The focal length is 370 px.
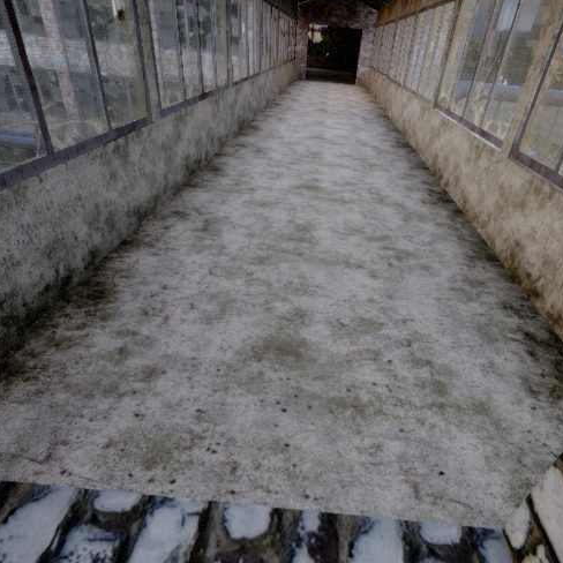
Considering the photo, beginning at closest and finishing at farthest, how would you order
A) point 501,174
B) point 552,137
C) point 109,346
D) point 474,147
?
point 109,346
point 501,174
point 474,147
point 552,137

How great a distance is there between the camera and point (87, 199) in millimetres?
2784

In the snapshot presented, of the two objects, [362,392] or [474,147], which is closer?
[362,392]

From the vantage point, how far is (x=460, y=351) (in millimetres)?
2285

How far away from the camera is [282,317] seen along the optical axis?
2510 mm

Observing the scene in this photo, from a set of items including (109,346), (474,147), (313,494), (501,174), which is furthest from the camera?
(474,147)

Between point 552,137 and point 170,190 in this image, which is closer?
point 170,190

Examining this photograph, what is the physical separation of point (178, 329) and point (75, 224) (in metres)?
1.09

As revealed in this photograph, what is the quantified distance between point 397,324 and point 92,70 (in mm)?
2797

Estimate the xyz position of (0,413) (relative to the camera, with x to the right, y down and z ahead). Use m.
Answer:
(-1.31, 0.62, 1.84)

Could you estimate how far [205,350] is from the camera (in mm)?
2227

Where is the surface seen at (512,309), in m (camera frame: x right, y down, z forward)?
(1.77, 0.21, 2.69)

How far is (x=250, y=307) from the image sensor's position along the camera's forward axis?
2594 mm

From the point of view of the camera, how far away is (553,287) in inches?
101

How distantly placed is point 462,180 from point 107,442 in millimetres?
4566

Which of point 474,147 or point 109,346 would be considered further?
point 474,147

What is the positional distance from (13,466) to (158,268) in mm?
1621

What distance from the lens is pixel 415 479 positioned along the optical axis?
1.59m

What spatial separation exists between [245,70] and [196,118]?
48.7ft

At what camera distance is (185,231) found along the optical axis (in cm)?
354

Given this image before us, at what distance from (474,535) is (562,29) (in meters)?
3.65

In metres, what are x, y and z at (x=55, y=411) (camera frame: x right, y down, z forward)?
(-1.07, 0.62, 1.85)

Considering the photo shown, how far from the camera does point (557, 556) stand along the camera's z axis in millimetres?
1088
